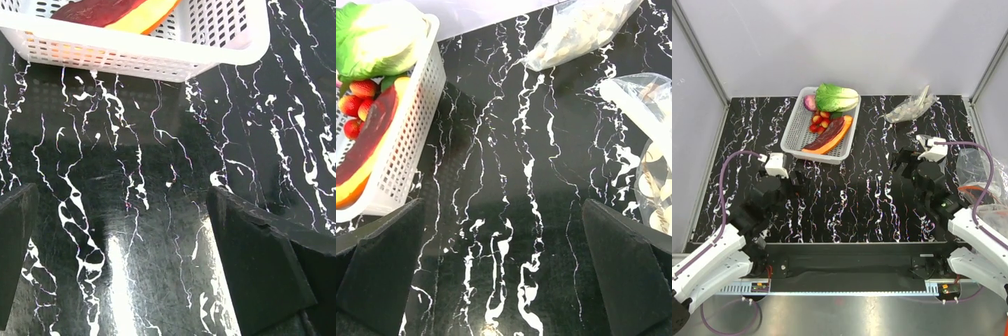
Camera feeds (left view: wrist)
[request] 0.2 m forward along the gripper axis — would that still leave it short of the basket at (110, 47)?
[reply] no
[request] For alignment with the basket at (110, 47), what lateral step should the arm take in meters?
[reply] Probably 0.011 m to the left.
